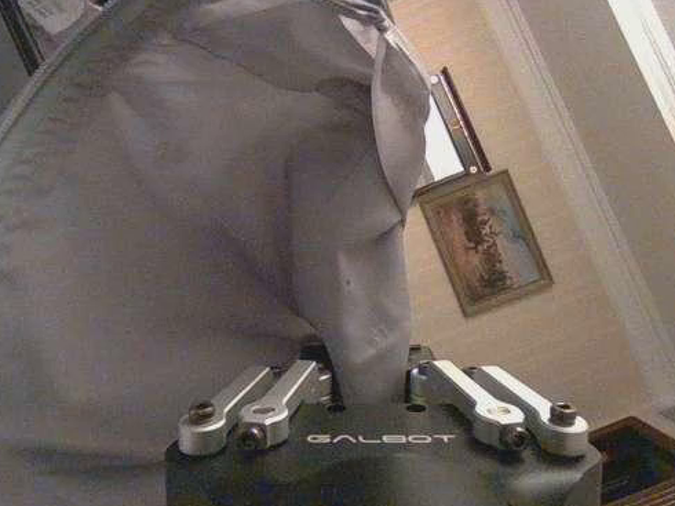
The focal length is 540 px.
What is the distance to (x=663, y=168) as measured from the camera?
2.793 m

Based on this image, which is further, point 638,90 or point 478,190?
point 478,190

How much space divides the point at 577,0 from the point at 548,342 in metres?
2.096

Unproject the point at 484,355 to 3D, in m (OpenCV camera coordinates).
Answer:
(0.969, 0.672, 3.585)

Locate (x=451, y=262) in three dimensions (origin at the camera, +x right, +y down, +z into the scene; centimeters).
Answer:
(75.9, 6.3, 361.2)

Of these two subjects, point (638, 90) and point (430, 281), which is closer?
point (638, 90)

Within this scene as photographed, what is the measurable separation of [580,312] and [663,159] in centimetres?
119.6

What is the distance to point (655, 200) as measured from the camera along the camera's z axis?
2991 mm

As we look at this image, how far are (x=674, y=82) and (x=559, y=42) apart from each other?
35.76 inches

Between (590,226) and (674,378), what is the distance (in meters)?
1.117

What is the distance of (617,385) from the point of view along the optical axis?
354.4 centimetres

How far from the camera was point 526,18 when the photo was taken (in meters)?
3.571

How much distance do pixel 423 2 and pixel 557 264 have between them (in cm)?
199.6

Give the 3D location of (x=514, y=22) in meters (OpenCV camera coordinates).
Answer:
(1.215, -1.582, 3.625)

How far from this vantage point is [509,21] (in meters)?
3.627

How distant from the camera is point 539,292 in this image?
3585 mm

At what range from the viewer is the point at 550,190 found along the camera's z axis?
3.592 m

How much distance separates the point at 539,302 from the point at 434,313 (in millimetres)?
695

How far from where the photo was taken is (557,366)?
3.570 metres

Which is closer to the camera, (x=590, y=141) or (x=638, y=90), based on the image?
(x=638, y=90)

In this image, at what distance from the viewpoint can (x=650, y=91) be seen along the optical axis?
8.546 ft
